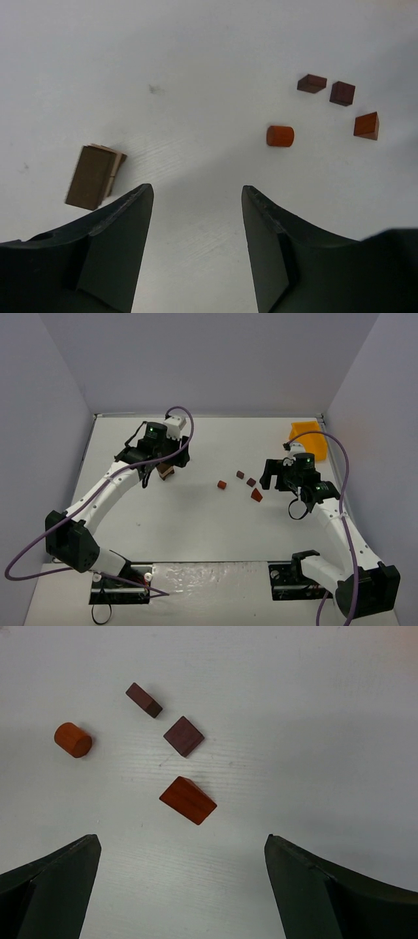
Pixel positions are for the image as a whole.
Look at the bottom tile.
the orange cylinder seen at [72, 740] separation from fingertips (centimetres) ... 21.0
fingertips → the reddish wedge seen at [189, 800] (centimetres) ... 13.4
